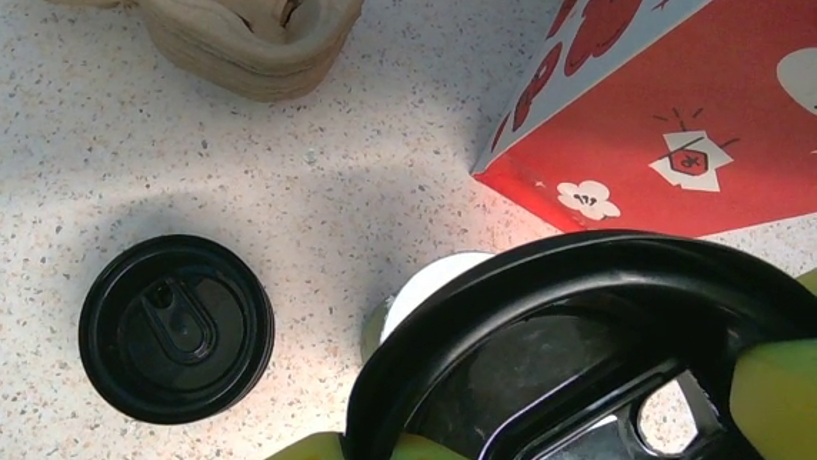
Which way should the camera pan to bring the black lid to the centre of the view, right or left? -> left
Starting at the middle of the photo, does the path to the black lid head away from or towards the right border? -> away from
